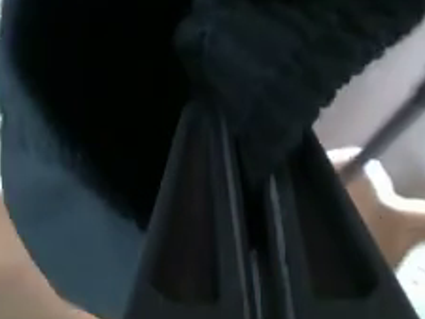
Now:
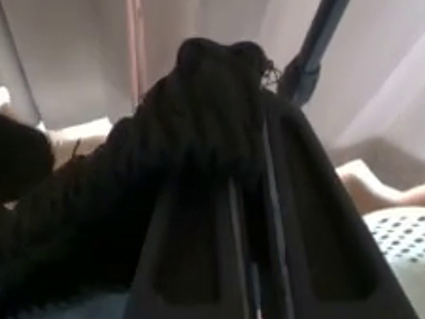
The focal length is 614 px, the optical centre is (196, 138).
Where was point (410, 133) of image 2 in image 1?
out of view
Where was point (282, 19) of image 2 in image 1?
out of view
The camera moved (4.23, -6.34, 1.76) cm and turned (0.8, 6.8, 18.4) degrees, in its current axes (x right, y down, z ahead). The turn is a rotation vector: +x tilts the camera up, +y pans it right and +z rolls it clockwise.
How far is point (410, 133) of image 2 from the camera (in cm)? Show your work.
Same point in image 1: out of view, so can't triangulate
Estimated depth ≈ 117.6 cm
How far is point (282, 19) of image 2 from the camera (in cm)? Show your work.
Same point in image 1: out of view, so can't triangulate
Estimated depth ≈ 90.5 cm
